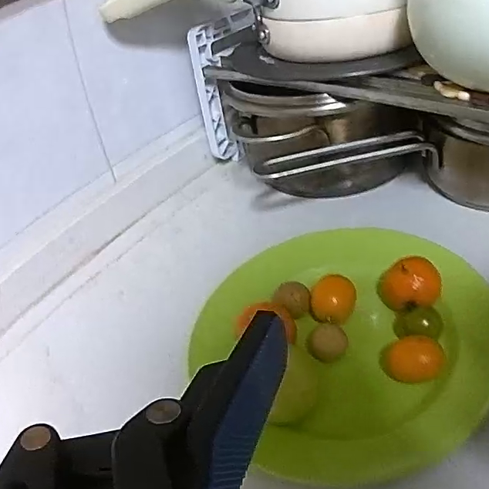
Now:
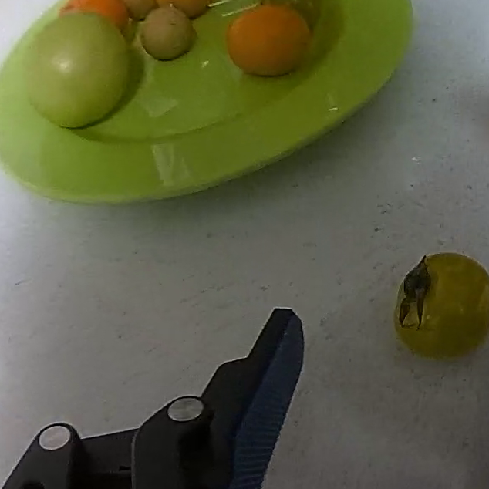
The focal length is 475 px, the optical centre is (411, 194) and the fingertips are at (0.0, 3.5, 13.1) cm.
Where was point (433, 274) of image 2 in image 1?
out of view
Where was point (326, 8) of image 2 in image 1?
[441, 316]
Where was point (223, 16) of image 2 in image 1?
[364, 322]
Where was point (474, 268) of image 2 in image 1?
out of view
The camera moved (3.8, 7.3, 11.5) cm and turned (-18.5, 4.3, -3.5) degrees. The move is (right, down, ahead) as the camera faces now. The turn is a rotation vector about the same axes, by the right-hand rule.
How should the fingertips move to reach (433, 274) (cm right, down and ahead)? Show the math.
Match in image 1: out of view, so can't triangulate
Depth by eye: about 12.6 cm
Right of the camera = (x - centre x) * depth / focal length = (433 - 411) * 12.6 / 475 = 0.6 cm
Down from the camera = (y - centre y) * depth / focal length = (274 - 194) * 12.6 / 475 = 2.1 cm
From the fingertips = (right, down, depth) - fingertips = (0.6, 2.1, 12.6) - (0.0, 3.5, 13.1) = (0.6, -1.4, -0.5) cm
Would the fingertips close on that exact spot? maybe
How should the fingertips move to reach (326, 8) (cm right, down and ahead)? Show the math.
Match in image 1: (441, 316)
Lens distortion: too large to triangulate
Depth by eye: about 23.0 cm
Right of the camera: about -4.4 cm
Down from the camera: about -9.6 cm
From the fingertips = (right, down, depth) - fingertips = (-4.4, -9.6, 23.0) - (0.0, 3.5, 13.1) = (-4.4, -13.1, 9.9) cm
Would the fingertips close on that exact spot? no
